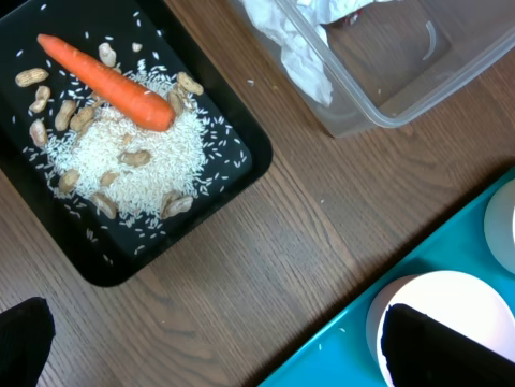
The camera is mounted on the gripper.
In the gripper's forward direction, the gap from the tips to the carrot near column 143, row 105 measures 0.219 m.
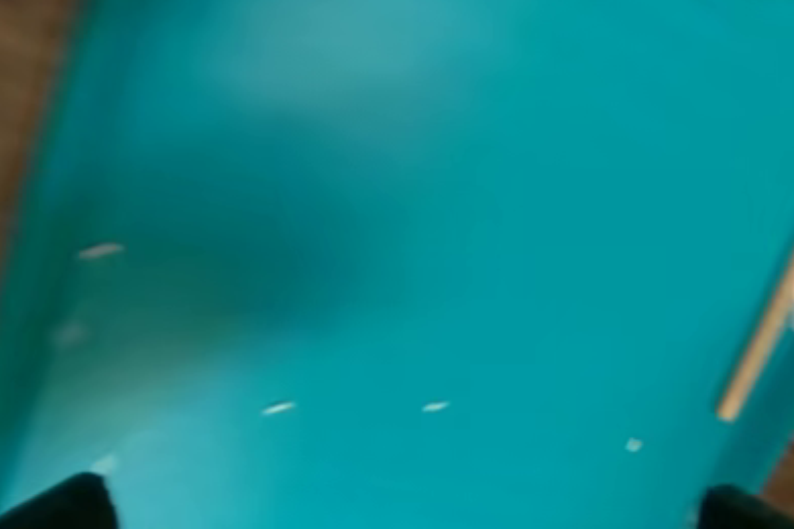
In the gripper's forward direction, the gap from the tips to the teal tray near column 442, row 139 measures 0.127 m.
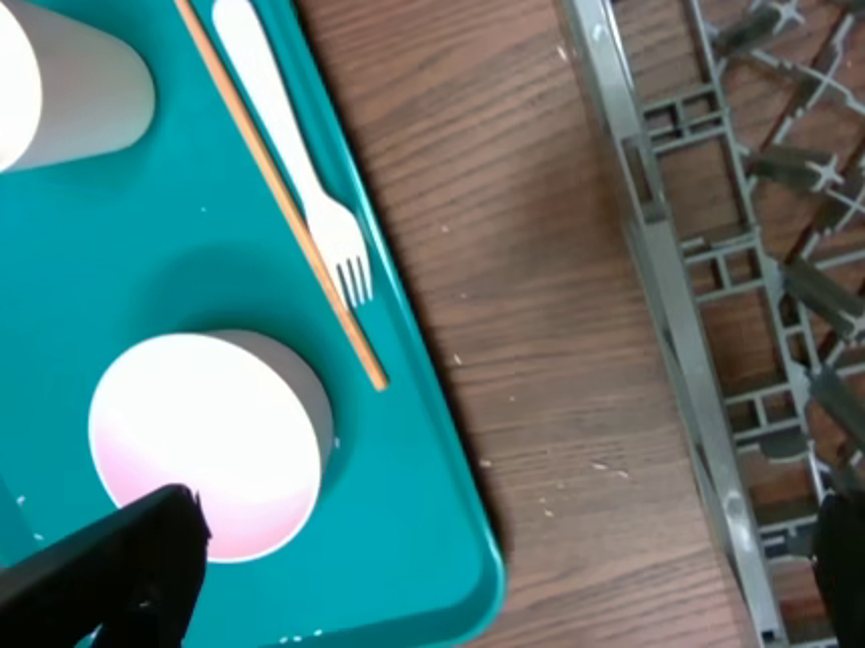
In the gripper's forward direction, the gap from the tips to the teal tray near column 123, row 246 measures 0.250 m.
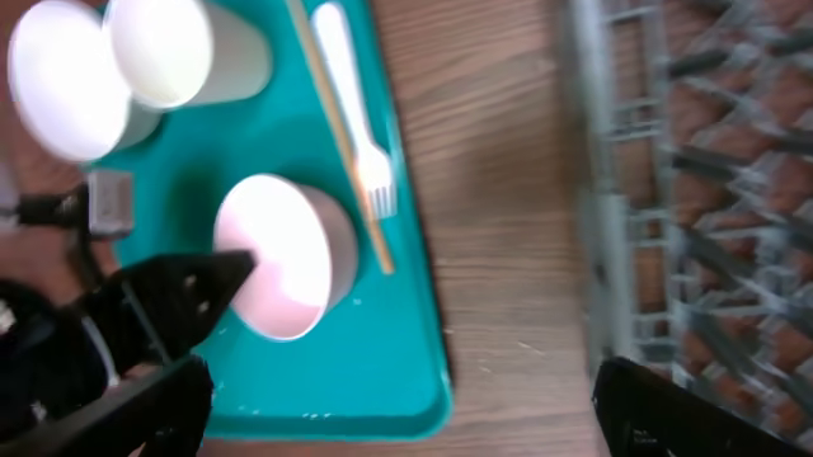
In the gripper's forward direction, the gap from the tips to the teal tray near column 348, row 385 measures 0.210 m.
